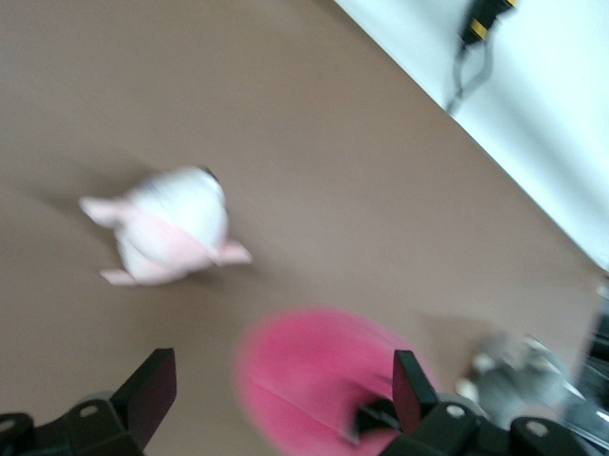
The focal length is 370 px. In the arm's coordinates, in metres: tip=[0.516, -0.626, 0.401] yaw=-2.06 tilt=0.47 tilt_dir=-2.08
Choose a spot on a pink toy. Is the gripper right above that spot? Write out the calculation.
Pink toy: pixel (169, 222)
Spot straight below the gripper: (187, 269)
Error right in the picture ≈ -0.019 m
Error up in the picture ≈ 0.055 m
Picture right, in the arm's axes = (cos(yaw), sin(yaw)) = (cos(-2.06), sin(-2.06)) = (-0.470, -0.883)
Picture up, in the arm's axes = (-sin(yaw), cos(yaw)) = (0.883, -0.470)
Move = error right × picture right + error up × picture up = -0.019 × (-0.470, -0.883) + 0.055 × (0.883, -0.470) = (0.057, -0.009) m
New position = tip + move = (0.516, -0.626) + (0.057, -0.009) = (0.573, -0.635) m
Length of the move = √(0.057² + (-0.009)²) = 0.058 m
Lined up (within 0.02 m)? 0.058 ≥ 0.02, so no
